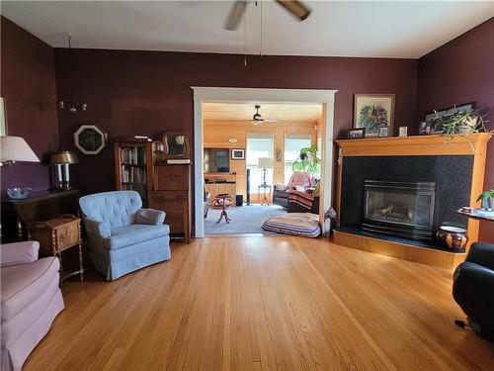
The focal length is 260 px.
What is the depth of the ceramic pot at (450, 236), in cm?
296.9
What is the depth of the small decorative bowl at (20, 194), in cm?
276.8
